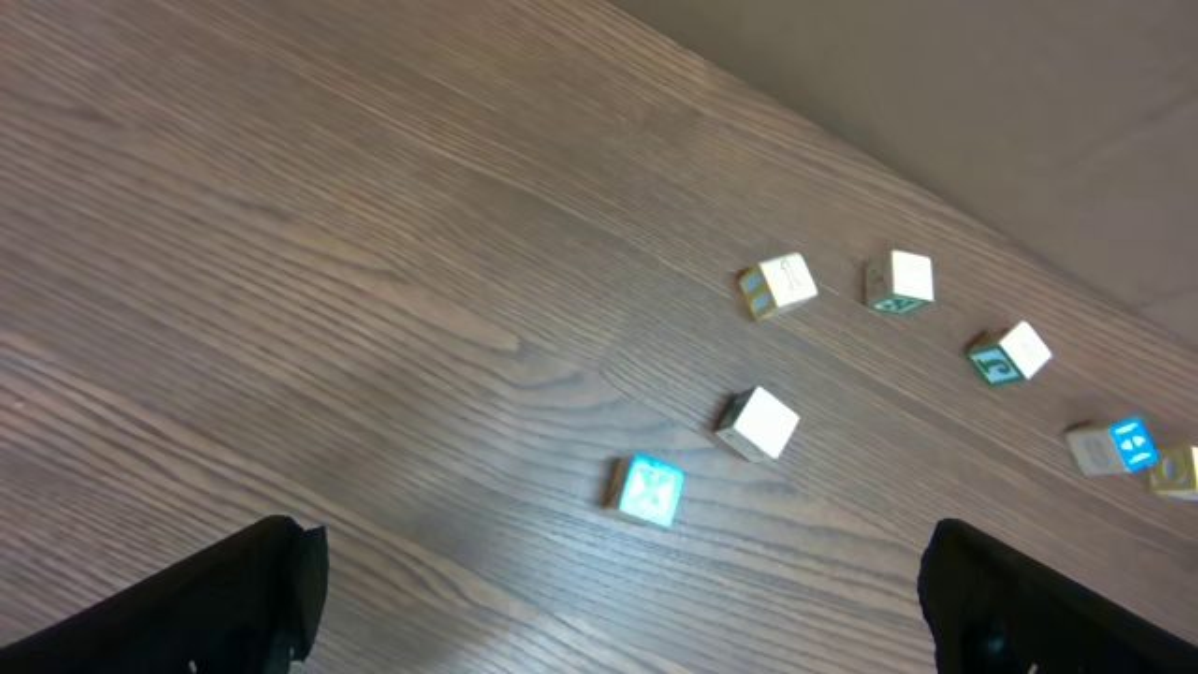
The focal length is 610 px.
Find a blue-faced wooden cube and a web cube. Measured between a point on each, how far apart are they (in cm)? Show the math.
Blue-faced wooden cube: pixel (646, 485), depth: about 31.8 cm
Web cube: pixel (1008, 354), depth: about 40.0 cm
Difference across the image: about 25.5 cm
Depth difference = 40.0 - 31.8 = 8.2 cm
Straight-line distance = sqrt(difference across the image^2 + depth difference^2) = sqrt(25.5^2 + 8.2^2) = 26.8 cm
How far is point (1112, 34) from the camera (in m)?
0.328
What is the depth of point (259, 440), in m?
0.308
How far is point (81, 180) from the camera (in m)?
0.323
